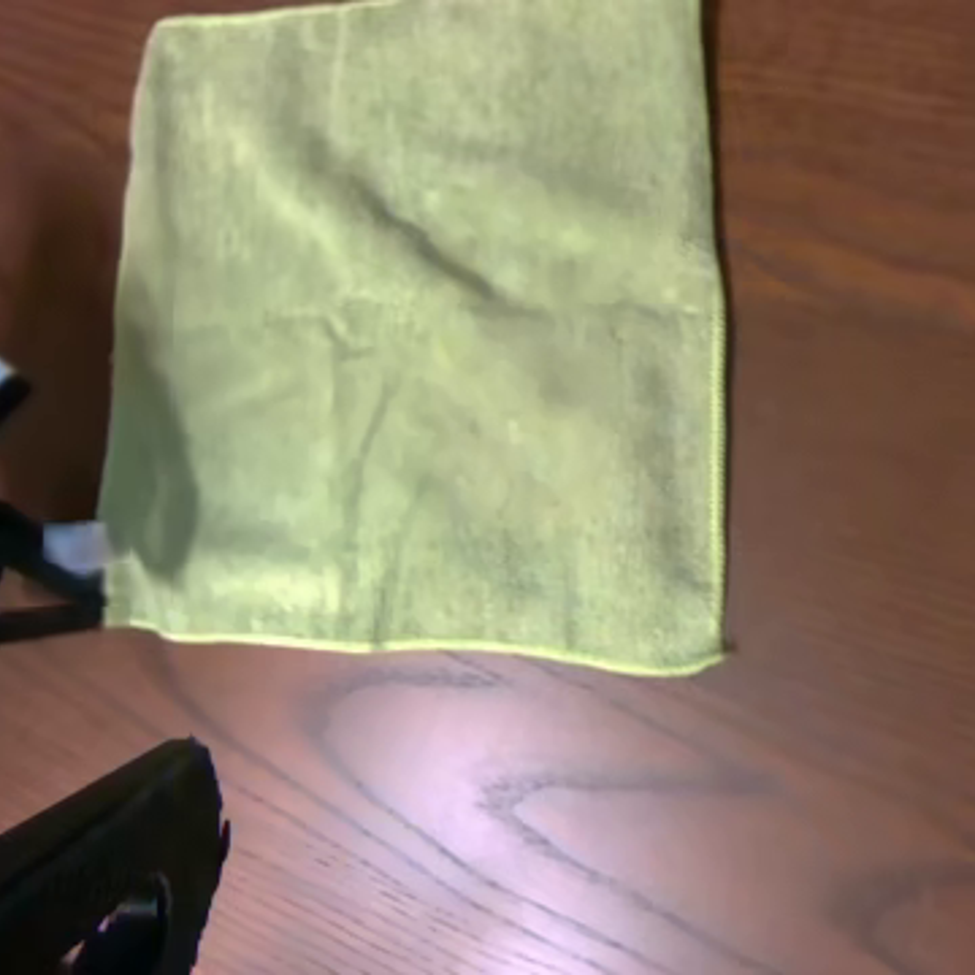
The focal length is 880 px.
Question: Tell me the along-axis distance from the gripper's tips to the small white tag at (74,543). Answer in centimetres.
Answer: 28.3 cm more.

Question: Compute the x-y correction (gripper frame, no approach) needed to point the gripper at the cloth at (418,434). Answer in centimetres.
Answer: Go 8.0 cm left and 6.8 cm down.

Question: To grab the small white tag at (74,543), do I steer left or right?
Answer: Left, that's it.

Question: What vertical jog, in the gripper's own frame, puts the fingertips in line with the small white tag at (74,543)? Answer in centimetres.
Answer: It's 12.2 cm down in the gripper's frame.

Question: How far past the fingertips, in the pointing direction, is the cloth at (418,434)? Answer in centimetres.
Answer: Around 28.2 cm to go.

